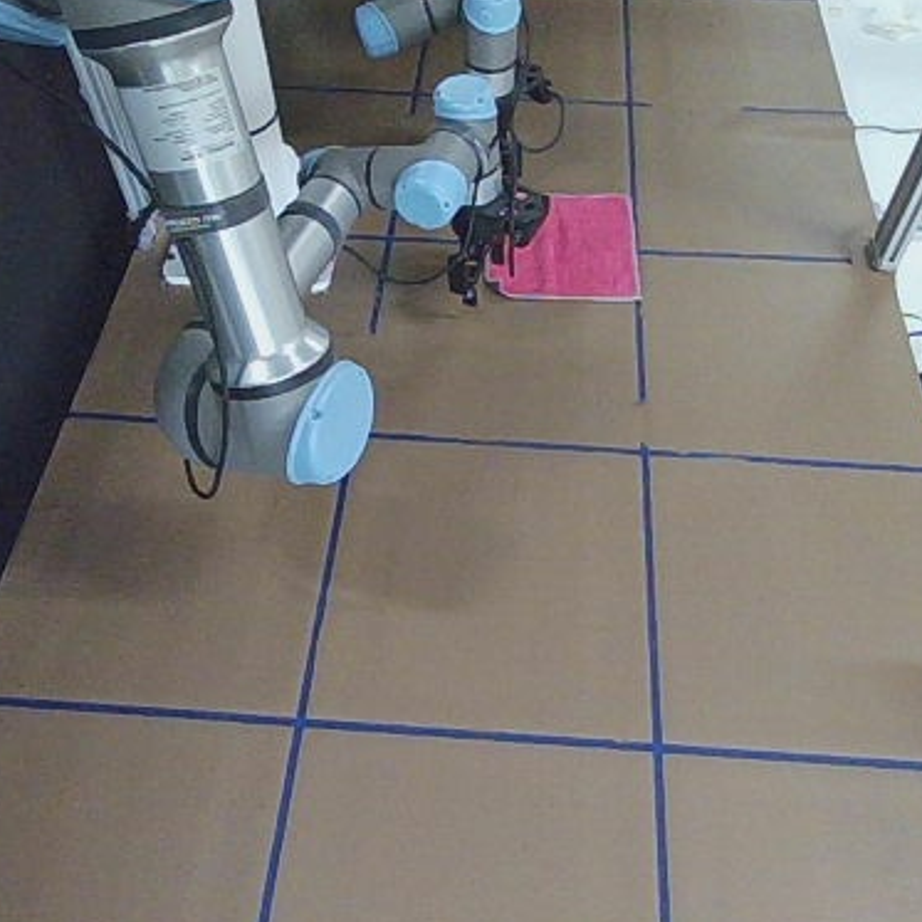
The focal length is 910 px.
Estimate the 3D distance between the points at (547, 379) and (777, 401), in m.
0.326
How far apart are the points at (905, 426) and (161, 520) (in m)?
1.012
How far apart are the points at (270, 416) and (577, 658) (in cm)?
48.1
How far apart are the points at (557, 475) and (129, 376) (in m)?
0.625
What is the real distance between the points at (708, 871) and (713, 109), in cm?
133.5
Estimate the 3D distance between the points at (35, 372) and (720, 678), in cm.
106.2
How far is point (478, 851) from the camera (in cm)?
94.7
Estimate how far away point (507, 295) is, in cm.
140.5
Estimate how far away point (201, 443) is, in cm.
86.0
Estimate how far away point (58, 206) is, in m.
1.364
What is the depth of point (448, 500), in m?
1.190
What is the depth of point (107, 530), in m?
1.166
